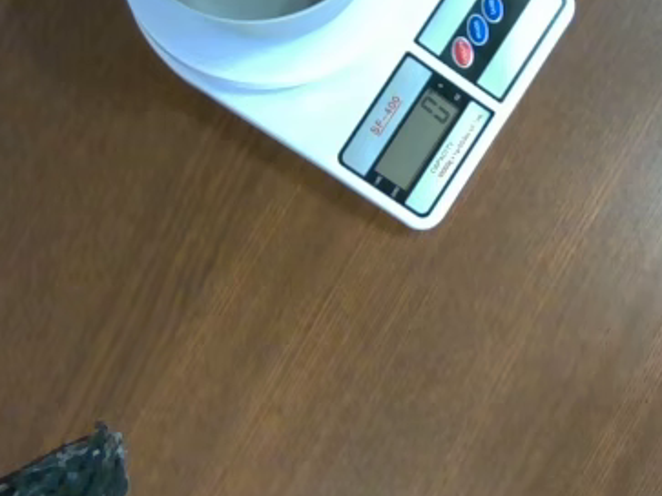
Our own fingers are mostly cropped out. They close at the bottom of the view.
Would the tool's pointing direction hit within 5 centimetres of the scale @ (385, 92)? Yes
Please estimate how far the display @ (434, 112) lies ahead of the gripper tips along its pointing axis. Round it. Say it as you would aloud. Twenty-four centimetres
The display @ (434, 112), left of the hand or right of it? Right
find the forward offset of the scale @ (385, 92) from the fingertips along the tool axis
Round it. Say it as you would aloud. Twenty-four centimetres
